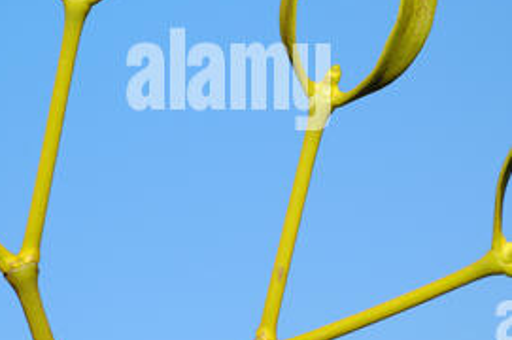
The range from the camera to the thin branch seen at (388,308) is 28 cm.
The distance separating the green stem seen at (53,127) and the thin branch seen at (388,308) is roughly 6 cm.
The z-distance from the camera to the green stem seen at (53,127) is 28 cm.
